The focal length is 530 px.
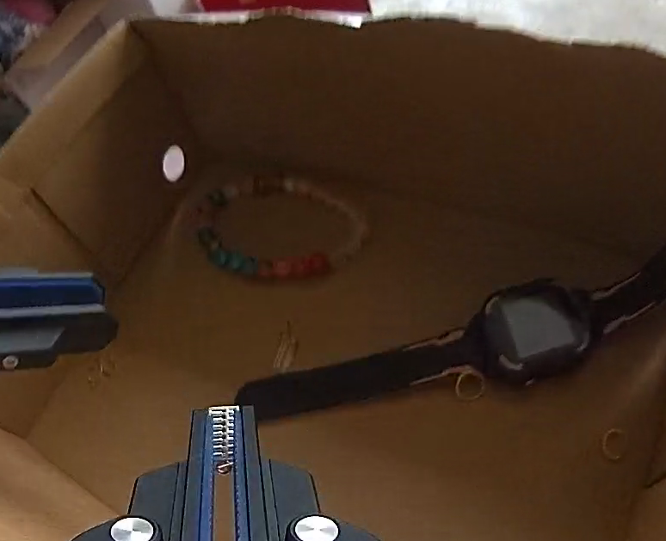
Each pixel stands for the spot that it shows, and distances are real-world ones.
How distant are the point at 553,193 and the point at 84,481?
258 millimetres

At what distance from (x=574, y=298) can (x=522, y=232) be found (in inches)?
1.85

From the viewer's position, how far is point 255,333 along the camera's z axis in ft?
0.82

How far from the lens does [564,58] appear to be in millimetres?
165

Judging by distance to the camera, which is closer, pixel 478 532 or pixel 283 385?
pixel 478 532

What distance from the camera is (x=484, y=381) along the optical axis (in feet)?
0.70

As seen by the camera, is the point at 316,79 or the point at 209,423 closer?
the point at 209,423

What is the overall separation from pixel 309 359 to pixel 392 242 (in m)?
0.07

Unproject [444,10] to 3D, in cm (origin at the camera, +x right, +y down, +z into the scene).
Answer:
(29.8, -63.4, 117.8)

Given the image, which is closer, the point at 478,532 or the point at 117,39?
the point at 478,532

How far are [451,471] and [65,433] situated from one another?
0.19 metres

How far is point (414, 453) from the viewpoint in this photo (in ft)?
0.67

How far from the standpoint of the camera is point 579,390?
0.659ft

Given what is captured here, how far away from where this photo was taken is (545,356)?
20.0 centimetres

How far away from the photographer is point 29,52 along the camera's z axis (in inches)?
32.67

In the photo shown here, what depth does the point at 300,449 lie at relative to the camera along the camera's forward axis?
0.21 metres

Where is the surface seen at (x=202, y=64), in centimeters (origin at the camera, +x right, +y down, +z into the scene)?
(-6.2, -10.5, 24.7)
